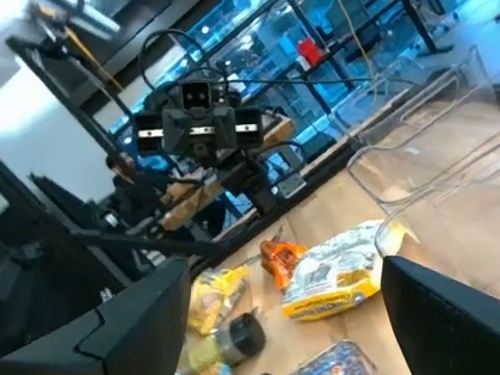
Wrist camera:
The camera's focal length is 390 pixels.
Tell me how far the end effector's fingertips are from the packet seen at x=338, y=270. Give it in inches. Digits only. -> 11.7
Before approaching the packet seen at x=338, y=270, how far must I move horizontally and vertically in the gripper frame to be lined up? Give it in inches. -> right: 2.8 / down: 5.4
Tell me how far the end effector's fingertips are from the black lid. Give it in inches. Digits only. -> 13.8
